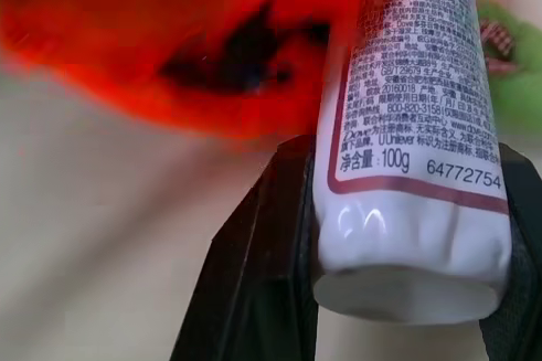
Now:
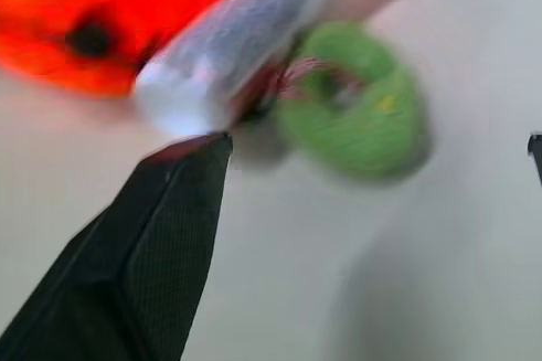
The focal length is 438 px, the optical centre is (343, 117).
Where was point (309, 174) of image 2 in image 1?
hidden
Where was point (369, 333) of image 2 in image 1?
out of view
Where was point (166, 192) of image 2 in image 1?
on the gripper
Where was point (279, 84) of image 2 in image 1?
moved
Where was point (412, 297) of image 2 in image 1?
out of view
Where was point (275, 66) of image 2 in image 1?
moved
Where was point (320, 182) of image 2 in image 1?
hidden
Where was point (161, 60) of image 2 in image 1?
moved
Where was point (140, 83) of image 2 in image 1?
moved
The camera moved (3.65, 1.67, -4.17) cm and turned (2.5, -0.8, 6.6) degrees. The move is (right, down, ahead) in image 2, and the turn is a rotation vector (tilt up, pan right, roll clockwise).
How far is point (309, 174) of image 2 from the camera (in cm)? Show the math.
Same point in image 1: hidden, so can't triangulate
Depth ~ 15.9 cm
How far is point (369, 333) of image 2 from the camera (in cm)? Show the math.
Same point in image 1: out of view, so can't triangulate
Depth ~ 12.4 cm
